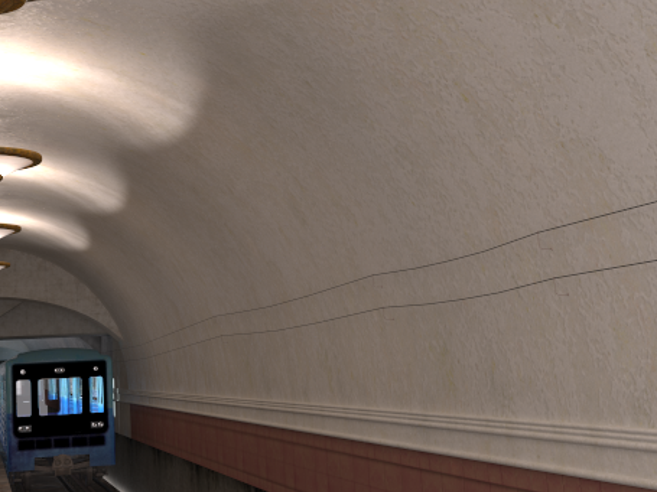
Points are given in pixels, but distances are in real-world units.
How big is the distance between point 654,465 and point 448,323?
234cm

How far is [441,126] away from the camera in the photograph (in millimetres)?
6734

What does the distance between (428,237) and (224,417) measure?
803 cm

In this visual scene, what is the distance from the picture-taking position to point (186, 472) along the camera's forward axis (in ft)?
62.3

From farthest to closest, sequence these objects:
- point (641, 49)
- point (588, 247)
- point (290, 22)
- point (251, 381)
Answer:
point (251, 381) > point (290, 22) > point (588, 247) > point (641, 49)

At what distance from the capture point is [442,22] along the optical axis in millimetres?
5918

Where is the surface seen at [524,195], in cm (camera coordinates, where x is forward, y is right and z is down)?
(634, 96, -25)

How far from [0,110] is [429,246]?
5.29m

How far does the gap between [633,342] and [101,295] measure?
18306mm

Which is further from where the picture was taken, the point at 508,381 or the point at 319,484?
the point at 319,484

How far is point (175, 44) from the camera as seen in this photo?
27.5 feet

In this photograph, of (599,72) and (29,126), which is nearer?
(599,72)

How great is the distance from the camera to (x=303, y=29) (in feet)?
23.2

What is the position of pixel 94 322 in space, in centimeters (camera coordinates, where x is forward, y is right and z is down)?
(2464, -453, 148)

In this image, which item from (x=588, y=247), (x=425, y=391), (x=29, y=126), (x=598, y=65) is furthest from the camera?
(x=29, y=126)

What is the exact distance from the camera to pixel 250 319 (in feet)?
43.2

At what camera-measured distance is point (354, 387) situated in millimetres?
10086

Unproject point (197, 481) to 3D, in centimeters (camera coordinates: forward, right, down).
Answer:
(1812, -186, 331)

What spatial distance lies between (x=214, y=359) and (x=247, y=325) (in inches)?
96.2

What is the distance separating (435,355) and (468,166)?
1872 millimetres

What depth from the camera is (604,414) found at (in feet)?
20.2

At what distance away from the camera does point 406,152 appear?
7.34m

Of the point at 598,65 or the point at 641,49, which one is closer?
the point at 641,49
